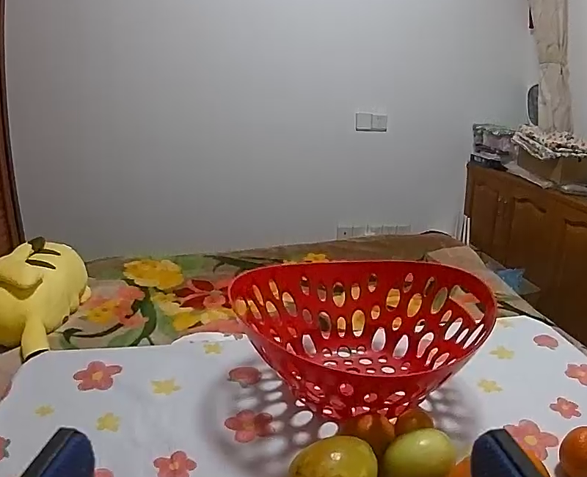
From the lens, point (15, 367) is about 79.8 centimeters away.
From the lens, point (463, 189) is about 251.2 centimeters away.
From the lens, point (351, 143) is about 232.4 centimeters away.
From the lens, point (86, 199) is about 214.2 centimeters away.
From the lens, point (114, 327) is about 107.5 centimeters away.
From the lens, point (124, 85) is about 201.7 centimeters away.
